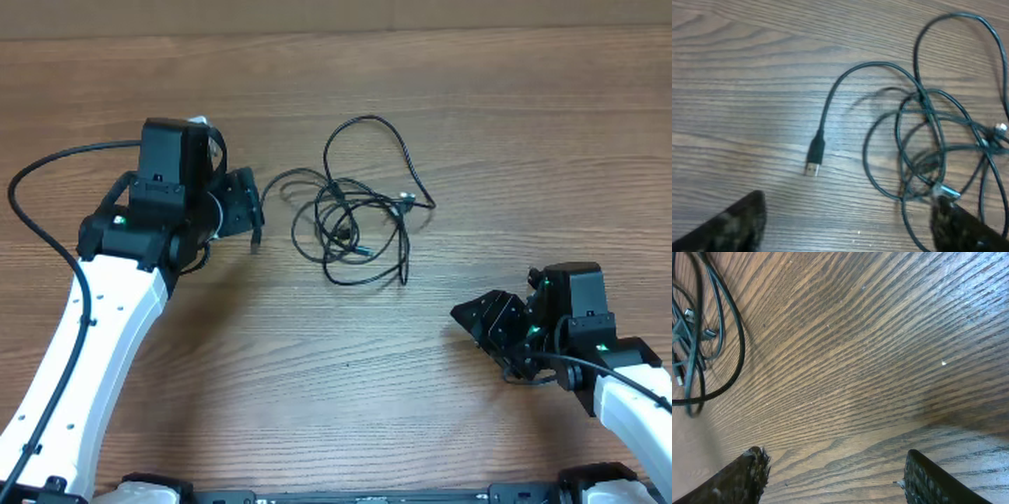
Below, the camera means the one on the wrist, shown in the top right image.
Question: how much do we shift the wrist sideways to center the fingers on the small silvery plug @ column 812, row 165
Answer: Estimate: 42 mm left.

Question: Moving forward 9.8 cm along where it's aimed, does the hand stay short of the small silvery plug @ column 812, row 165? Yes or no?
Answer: yes

